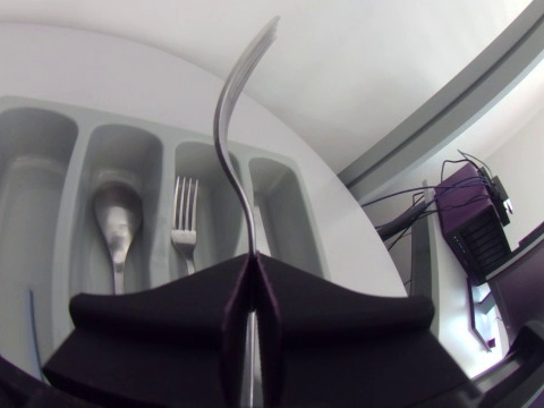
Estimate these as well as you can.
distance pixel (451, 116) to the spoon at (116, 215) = 429 millimetres
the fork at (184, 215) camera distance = 205 millimetres
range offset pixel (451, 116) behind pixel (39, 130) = 173 millimetres
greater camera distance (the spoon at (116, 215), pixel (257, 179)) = pixel (257, 179)
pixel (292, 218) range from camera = 246 millimetres
